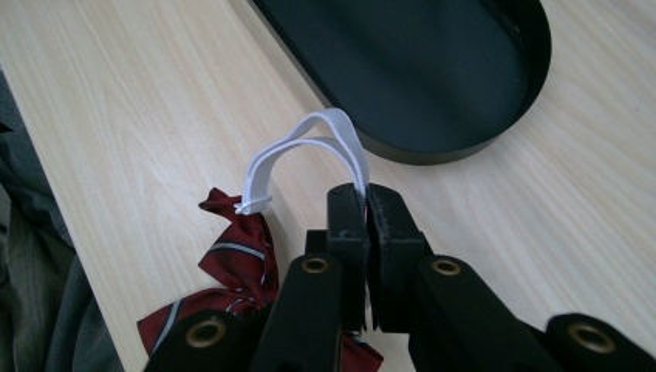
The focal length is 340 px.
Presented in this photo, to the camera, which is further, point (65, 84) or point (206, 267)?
point (65, 84)

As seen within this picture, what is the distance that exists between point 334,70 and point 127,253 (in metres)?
0.202

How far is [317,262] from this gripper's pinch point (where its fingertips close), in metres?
0.042

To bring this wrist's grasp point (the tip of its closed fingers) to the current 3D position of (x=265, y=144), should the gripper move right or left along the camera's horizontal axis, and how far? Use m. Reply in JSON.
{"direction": "left", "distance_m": 0.055}

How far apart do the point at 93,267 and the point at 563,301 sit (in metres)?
0.318

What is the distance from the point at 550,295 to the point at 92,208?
1.061 feet

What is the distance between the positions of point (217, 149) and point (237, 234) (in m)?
0.067

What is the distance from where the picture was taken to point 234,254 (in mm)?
224

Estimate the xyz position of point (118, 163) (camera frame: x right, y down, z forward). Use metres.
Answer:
(-0.160, -0.017, 0.255)

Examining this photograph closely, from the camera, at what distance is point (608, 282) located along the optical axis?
210 millimetres

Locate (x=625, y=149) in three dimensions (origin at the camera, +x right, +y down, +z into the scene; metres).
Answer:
(0.203, -0.024, 0.227)

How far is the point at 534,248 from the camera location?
0.716ft

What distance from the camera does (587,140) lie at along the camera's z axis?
23.0 centimetres

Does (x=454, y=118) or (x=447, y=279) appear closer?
(x=447, y=279)

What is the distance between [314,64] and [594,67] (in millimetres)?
204

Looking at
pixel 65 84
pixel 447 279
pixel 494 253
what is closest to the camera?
pixel 447 279

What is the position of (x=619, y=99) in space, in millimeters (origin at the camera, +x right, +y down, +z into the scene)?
(205, -60, 234)

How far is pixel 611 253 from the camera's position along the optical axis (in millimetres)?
214

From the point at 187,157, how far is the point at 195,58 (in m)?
0.083

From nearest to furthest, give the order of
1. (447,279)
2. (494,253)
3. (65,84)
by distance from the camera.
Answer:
1. (447,279)
2. (494,253)
3. (65,84)

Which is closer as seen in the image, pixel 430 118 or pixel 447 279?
pixel 447 279

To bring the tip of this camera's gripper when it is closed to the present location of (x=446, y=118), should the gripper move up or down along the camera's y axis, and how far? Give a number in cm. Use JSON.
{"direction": "up", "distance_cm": 5.5}

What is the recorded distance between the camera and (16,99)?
0.275 m

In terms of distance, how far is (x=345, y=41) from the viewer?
0.854 feet

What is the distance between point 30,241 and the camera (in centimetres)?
31.5

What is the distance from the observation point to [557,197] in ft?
0.734

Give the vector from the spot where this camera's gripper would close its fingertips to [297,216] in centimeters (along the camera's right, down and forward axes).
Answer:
(-3.0, 1.5, 12.3)
